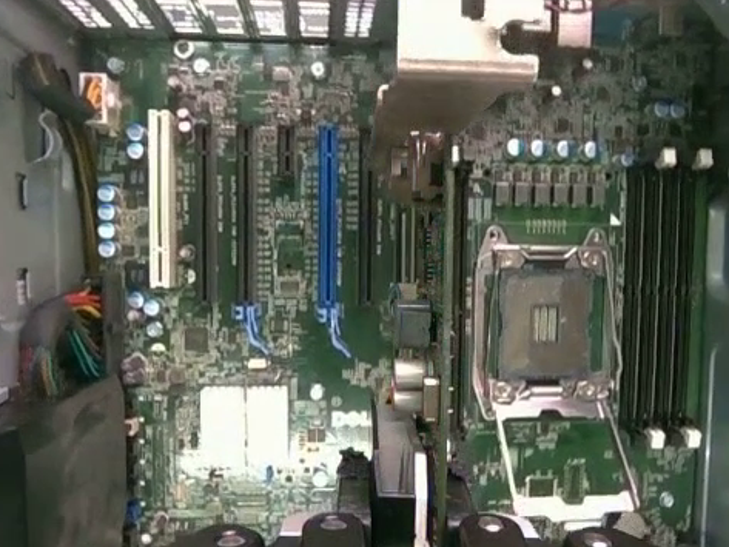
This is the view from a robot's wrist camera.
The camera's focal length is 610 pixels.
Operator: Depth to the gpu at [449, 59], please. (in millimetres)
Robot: around 101 millimetres
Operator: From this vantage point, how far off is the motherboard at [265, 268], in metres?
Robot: around 0.312 metres
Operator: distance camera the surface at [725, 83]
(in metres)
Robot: around 0.312 metres
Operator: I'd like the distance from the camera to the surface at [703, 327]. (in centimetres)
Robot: around 32.8 centimetres
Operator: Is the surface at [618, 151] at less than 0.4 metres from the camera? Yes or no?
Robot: yes
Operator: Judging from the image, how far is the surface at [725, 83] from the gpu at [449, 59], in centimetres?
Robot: around 28.0 centimetres
